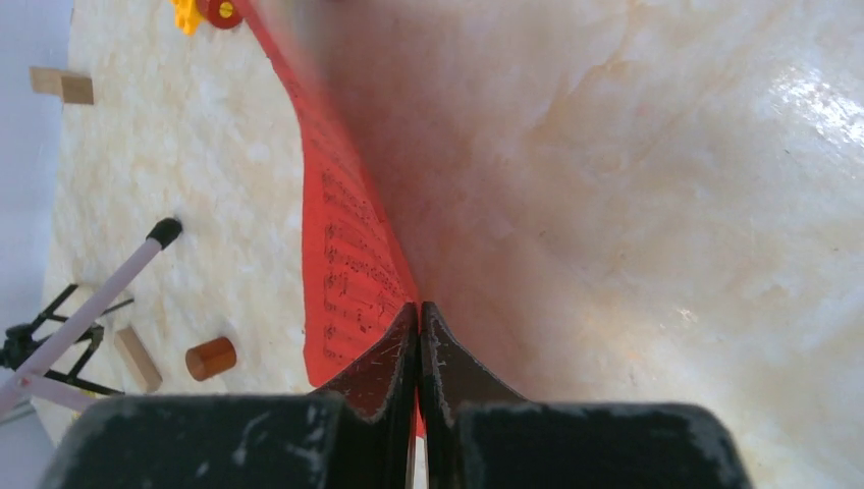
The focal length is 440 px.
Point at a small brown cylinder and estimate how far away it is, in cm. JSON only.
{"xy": [211, 357], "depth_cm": 36.3}
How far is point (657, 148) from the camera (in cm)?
17.4
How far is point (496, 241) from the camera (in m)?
0.220
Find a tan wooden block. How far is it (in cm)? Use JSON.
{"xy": [127, 341], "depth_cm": 48.0}
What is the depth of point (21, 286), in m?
0.638
